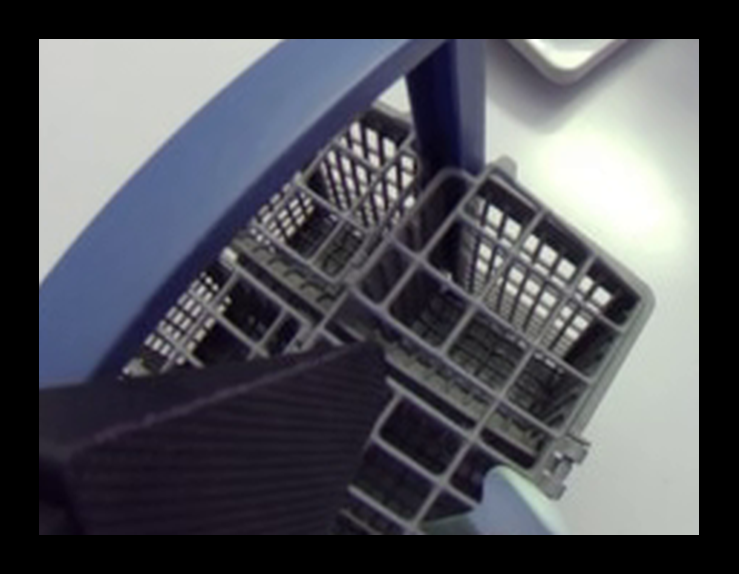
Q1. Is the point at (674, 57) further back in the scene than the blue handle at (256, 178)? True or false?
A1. True

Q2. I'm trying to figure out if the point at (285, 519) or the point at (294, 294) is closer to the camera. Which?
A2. point at (285, 519)

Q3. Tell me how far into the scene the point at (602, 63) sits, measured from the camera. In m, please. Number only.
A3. 0.338

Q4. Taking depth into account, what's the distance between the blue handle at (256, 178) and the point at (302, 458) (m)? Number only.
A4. 0.039

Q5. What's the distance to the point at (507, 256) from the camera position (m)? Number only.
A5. 0.188

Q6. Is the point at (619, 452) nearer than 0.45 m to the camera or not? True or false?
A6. True

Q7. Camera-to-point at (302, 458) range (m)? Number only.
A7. 0.088

